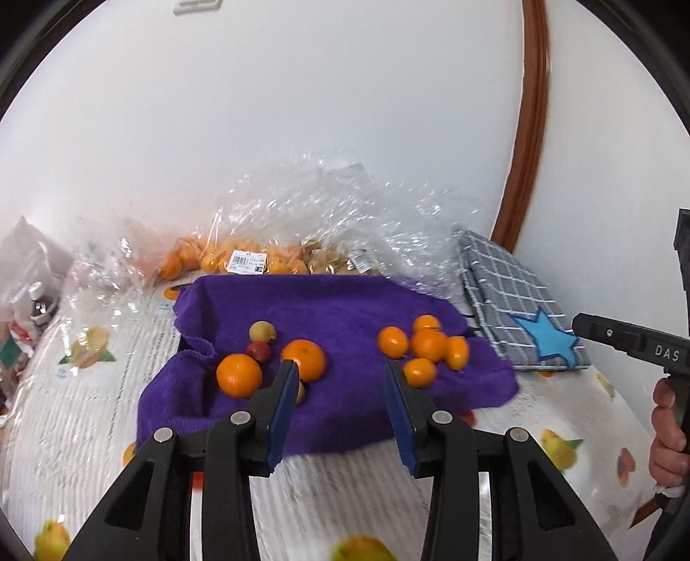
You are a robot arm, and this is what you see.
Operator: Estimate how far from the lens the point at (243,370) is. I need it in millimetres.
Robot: 205
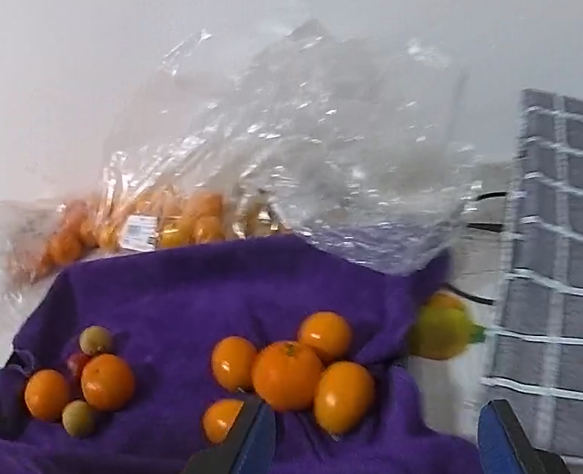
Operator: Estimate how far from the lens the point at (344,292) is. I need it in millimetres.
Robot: 348
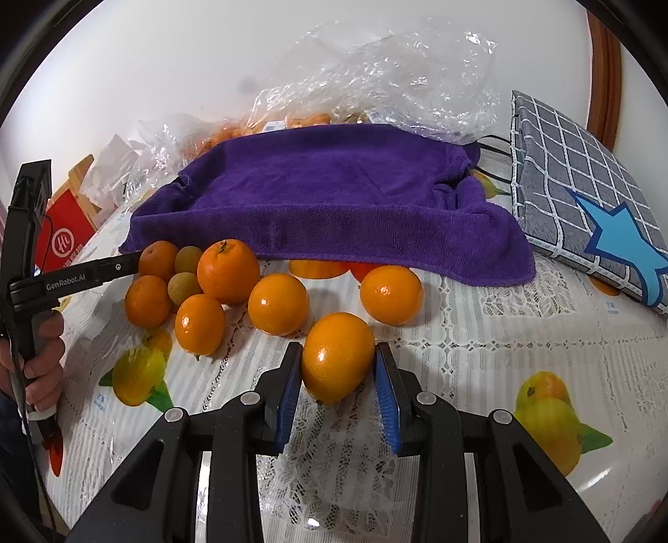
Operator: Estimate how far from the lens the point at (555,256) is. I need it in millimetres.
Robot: 145
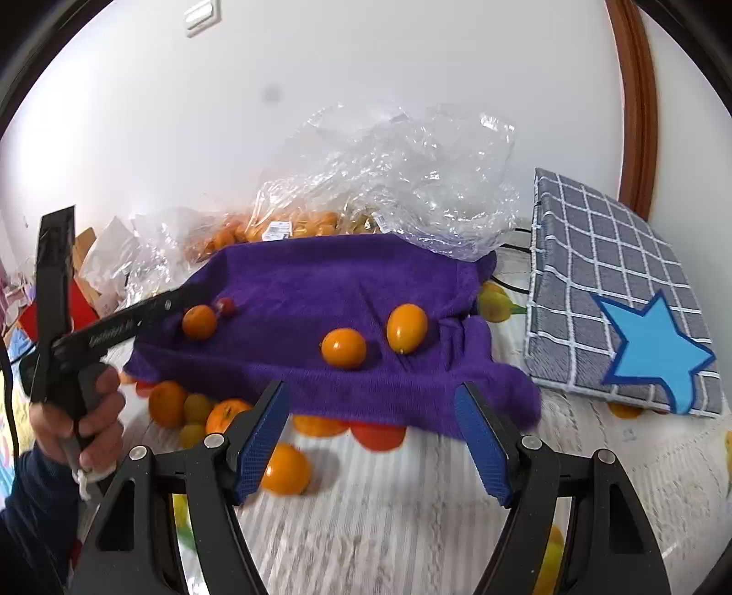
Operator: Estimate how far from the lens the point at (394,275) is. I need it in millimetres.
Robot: 312
